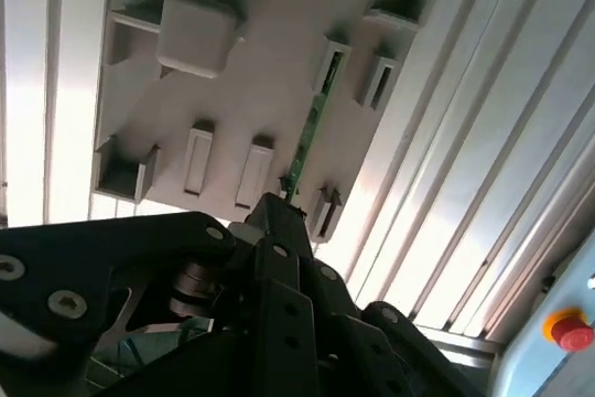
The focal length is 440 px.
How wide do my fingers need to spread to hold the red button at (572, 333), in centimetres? 3.1
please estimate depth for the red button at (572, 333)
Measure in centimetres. 36.2
